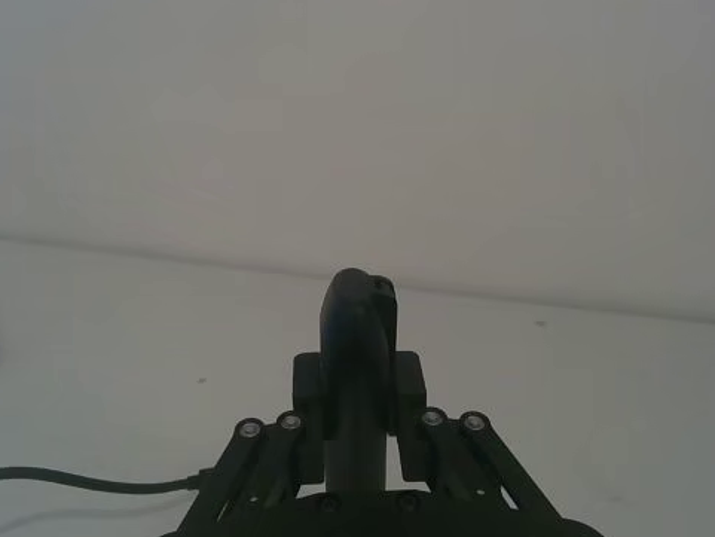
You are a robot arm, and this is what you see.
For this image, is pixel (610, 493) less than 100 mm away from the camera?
No

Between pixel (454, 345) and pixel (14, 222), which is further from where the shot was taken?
Pixel (14, 222)

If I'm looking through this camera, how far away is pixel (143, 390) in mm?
Roughly 362 mm

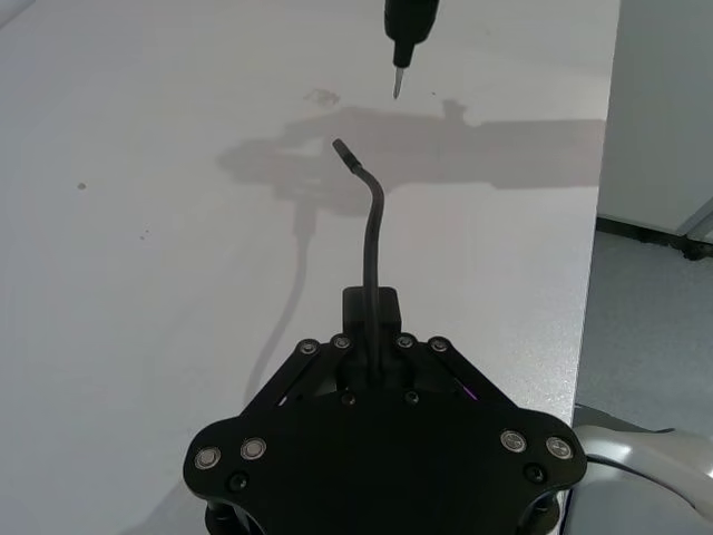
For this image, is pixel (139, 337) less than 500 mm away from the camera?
Yes

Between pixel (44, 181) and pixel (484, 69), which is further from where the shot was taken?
Pixel (484, 69)

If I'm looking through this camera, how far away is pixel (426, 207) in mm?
Roughly 284 mm

